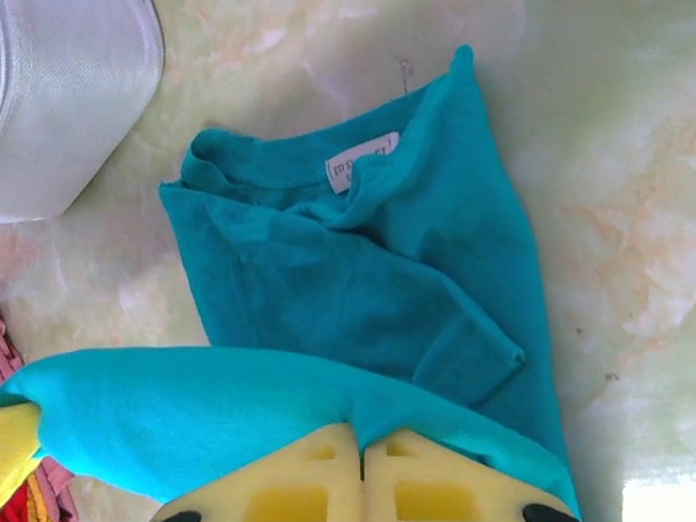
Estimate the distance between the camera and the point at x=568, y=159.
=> 181 mm.
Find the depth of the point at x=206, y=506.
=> 66 mm.
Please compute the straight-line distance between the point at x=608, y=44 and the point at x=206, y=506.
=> 176 mm.
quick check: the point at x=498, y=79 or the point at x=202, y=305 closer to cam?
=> The point at x=498, y=79.
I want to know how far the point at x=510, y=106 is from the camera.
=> 189 mm.
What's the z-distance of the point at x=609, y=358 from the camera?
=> 185 mm.
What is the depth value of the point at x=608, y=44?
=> 167 mm.
